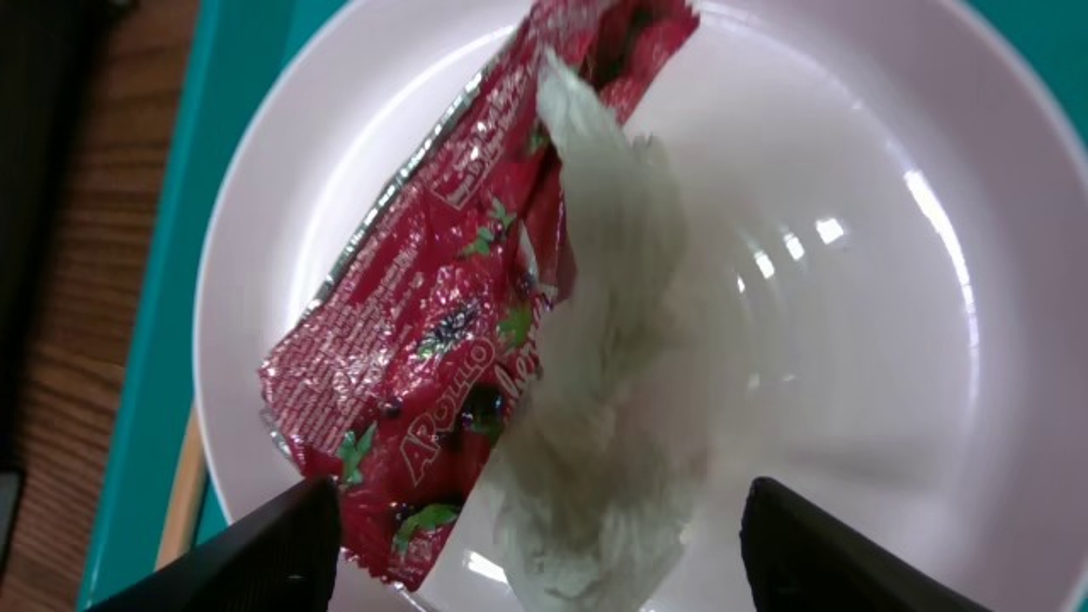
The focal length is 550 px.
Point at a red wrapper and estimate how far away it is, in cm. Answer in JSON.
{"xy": [398, 373], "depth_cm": 11.3}
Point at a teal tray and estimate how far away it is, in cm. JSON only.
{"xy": [255, 33], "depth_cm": 15.0}
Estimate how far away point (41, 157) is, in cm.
16.7
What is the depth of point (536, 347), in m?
0.110
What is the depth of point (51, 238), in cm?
17.5
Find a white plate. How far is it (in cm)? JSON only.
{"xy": [855, 119], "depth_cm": 10.6}
